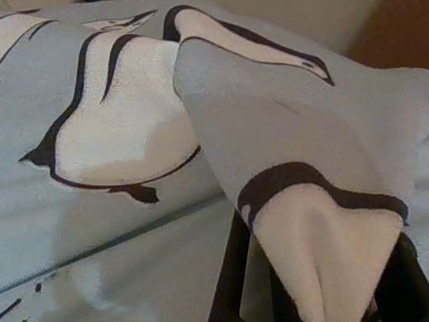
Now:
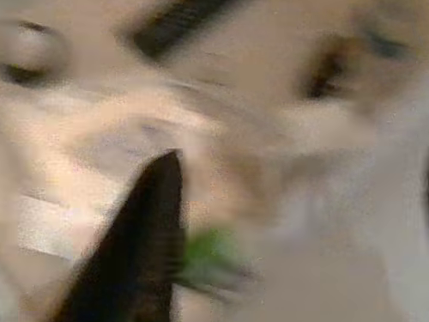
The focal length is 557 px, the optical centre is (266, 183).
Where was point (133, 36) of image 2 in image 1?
out of view
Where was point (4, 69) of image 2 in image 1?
out of view
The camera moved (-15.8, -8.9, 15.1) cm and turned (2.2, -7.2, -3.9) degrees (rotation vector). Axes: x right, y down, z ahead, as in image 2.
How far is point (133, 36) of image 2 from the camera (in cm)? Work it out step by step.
In image 1: out of view, so can't triangulate
Estimated depth ≈ 50.2 cm
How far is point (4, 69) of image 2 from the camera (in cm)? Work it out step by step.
In image 1: out of view, so can't triangulate
Estimated depth ≈ 45.7 cm
